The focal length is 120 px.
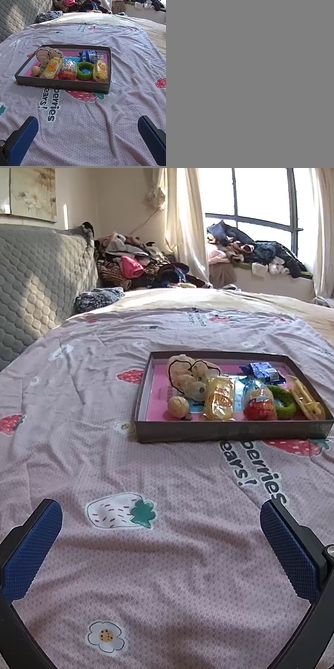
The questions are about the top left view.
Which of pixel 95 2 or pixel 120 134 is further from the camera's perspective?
pixel 95 2

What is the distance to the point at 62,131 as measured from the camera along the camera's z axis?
0.23 m

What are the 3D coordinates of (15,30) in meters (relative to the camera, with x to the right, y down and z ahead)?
(-0.612, -0.466, 0.882)

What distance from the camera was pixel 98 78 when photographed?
0.33 m

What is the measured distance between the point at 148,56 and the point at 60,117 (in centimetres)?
44.3

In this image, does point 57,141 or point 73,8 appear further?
point 73,8

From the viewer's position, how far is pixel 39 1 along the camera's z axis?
1.15m

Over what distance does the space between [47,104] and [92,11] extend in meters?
1.86

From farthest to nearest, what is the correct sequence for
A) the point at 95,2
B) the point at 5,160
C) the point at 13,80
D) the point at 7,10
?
the point at 95,2 > the point at 7,10 > the point at 13,80 > the point at 5,160

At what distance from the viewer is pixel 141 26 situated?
37.46 inches

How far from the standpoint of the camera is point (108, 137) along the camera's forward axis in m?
0.21

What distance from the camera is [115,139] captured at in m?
0.21

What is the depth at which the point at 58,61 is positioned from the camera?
14.78 inches

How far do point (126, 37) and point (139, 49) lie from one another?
0.15m

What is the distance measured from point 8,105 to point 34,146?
0.515 ft

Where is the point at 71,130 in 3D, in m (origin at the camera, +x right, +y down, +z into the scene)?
(-0.025, 0.096, 0.230)

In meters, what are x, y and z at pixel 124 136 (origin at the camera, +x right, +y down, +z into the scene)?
(0.081, 0.106, 0.213)

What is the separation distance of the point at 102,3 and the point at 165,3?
5.551 ft

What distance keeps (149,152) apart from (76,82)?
241 millimetres

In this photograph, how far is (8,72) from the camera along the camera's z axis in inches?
16.12

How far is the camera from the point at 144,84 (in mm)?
330

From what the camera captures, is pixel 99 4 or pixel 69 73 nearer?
pixel 69 73

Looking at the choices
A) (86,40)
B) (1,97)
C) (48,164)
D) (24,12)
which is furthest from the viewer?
(24,12)
